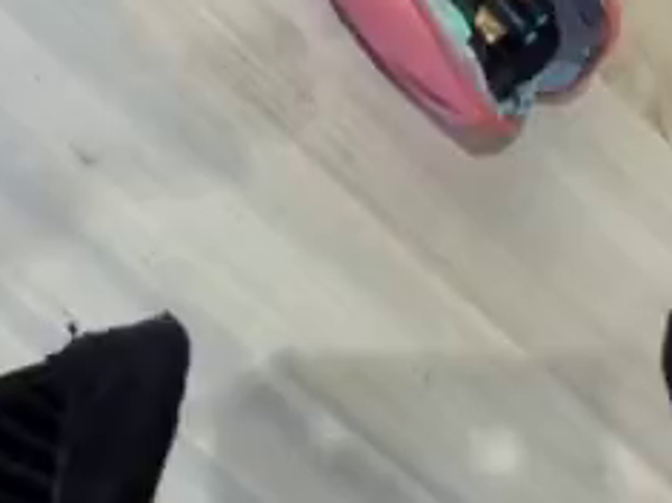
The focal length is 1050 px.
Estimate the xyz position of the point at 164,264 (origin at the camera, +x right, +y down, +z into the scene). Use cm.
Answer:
(-8.4, 0.7, 52.9)

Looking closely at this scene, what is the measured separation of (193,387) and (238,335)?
0.03 metres

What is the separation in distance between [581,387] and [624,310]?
4.7 centimetres

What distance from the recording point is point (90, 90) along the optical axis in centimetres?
52.9

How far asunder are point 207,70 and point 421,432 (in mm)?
214

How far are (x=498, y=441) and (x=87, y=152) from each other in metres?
0.25

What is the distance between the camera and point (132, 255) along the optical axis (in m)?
0.53

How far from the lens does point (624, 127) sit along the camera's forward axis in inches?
21.65

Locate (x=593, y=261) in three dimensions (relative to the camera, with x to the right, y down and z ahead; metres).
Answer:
(0.137, 0.005, 0.546)

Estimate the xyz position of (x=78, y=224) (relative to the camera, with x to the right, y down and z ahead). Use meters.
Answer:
(-0.125, -0.013, 0.526)

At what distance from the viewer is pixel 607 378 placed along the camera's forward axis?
0.54 meters

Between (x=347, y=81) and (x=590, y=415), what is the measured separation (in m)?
0.22

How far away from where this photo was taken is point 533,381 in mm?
541

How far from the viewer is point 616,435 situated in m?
0.54

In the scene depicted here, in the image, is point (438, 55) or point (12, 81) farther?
point (12, 81)

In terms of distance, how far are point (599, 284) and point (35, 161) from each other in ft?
0.96

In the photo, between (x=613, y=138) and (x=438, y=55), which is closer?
(x=438, y=55)

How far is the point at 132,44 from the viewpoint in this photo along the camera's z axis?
1.743 ft

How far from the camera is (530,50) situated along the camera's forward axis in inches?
20.20

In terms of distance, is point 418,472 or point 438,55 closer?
point 438,55

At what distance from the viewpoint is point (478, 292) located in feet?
1.77
